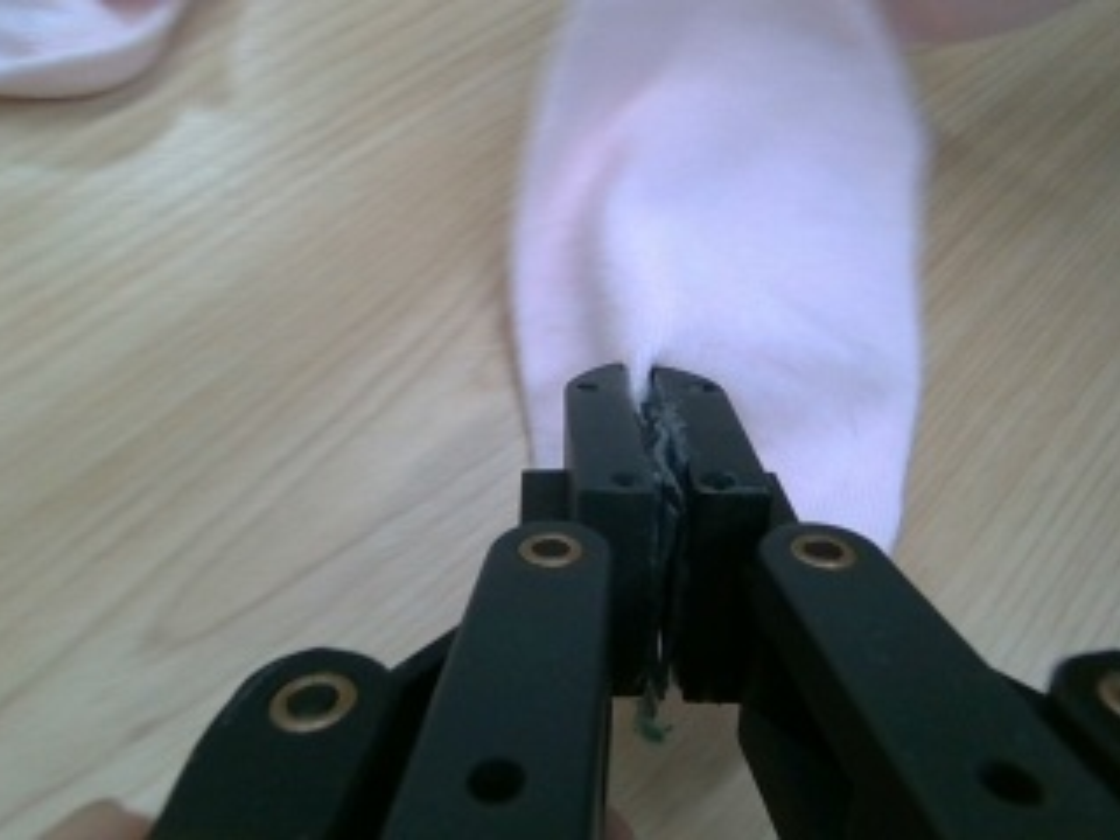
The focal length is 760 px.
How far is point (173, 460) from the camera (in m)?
0.11
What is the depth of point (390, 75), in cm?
15.2
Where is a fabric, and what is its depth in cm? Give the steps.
Pixel: (733, 211)
Edges: (524, 164), (918, 261)
Size in pixels = √((918 - 524)² + (261 - 164)²) = 406 px
Real size ≈ 7.6 cm
Depth = focal length × real size / size in pixels = 760 × 7.6 / 406 = 14.2 cm
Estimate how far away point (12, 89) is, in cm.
13.8
